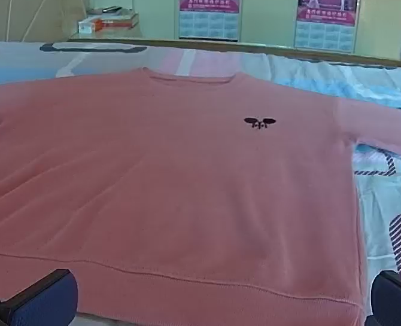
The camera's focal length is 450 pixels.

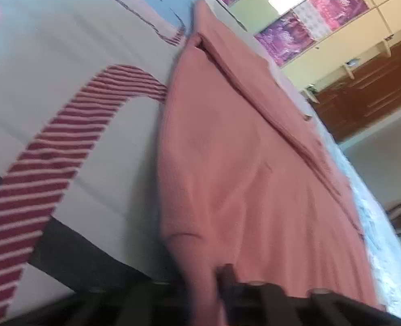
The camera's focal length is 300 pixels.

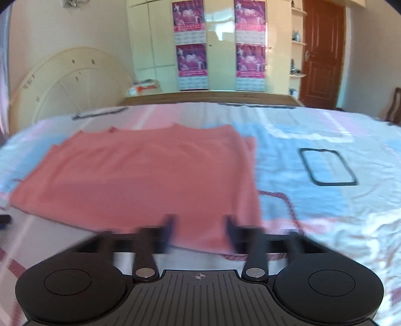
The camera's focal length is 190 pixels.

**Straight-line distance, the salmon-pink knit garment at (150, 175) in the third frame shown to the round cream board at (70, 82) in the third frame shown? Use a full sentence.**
The segment joining the salmon-pink knit garment at (150, 175) in the third frame shown and the round cream board at (70, 82) in the third frame shown has a length of 140.4 cm.

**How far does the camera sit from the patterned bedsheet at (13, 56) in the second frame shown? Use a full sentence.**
The z-distance from the camera to the patterned bedsheet at (13, 56) in the second frame shown is 11.1 cm.

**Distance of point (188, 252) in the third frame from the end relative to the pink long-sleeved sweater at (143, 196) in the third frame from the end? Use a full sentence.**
The pink long-sleeved sweater at (143, 196) in the third frame from the end and point (188, 252) in the third frame from the end sit about 10.1 cm from each other.

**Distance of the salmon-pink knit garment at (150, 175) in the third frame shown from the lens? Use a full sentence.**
The distance between the lens and the salmon-pink knit garment at (150, 175) in the third frame shown is 30.2 cm.

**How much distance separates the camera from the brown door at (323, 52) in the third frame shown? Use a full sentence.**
The brown door at (323, 52) in the third frame shown sits 202.2 cm from the camera.

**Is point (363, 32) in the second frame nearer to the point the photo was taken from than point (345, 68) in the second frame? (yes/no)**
yes

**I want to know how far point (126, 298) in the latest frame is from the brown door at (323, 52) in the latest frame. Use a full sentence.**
The direct distance between point (126, 298) in the latest frame and the brown door at (323, 52) in the latest frame works out to 340.9 cm.

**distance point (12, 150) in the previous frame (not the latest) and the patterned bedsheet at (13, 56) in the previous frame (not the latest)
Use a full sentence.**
Taking depth into account, point (12, 150) in the previous frame (not the latest) and the patterned bedsheet at (13, 56) in the previous frame (not the latest) are 5.0 cm apart.

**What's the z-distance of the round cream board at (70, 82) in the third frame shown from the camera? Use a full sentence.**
The range from the camera to the round cream board at (70, 82) in the third frame shown is 106.6 cm.

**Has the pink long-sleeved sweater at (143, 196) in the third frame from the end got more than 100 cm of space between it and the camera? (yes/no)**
no

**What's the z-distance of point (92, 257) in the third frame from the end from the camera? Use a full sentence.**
Judging by eye, point (92, 257) in the third frame from the end is 36.1 cm from the camera.

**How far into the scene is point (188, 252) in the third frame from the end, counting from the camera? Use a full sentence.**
Relative to the camera, point (188, 252) in the third frame from the end sits at a depth of 36.9 cm.

